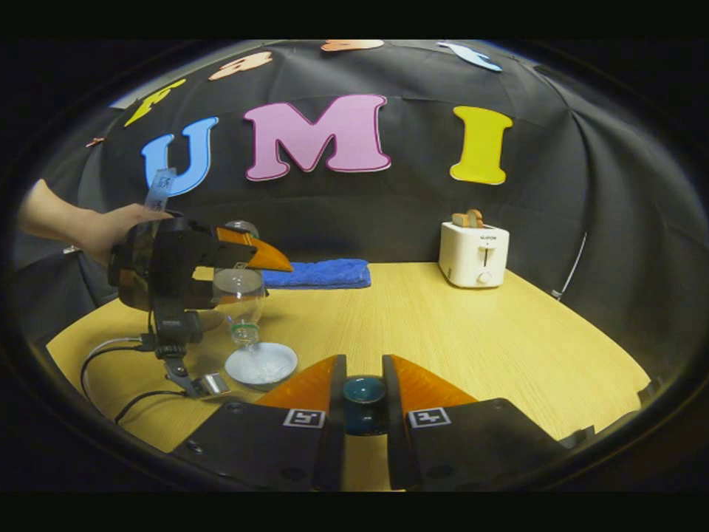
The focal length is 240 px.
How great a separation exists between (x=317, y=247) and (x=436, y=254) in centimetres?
36.8

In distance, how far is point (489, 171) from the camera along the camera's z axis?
0.540 m

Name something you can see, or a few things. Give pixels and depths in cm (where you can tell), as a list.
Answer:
- teacup lid (364, 393): 10.0 cm
- wooden table (450, 332): 34.2 cm
- blue towel (317, 273): 62.8 cm
- bottle (239, 294)
- white toaster (474, 253): 47.2 cm

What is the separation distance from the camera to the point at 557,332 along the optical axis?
10.81 inches

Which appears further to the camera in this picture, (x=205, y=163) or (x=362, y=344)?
(x=205, y=163)

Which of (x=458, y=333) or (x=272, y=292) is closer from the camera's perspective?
(x=458, y=333)

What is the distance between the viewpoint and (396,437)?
0.193 ft

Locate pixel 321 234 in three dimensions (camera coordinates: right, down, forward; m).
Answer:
(-0.097, -0.105, 0.685)

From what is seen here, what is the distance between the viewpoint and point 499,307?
402 mm

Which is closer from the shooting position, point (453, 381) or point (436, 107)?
point (453, 381)

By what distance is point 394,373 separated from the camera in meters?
0.112

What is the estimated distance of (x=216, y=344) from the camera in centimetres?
33.1

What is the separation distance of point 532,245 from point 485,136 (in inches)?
16.43

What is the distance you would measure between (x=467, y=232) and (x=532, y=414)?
0.425 meters

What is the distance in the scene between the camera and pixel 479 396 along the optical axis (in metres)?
0.196

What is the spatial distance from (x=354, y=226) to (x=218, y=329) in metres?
0.471

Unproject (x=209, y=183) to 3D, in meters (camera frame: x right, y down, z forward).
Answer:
(-0.458, -0.296, 0.600)

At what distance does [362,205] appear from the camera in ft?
2.096
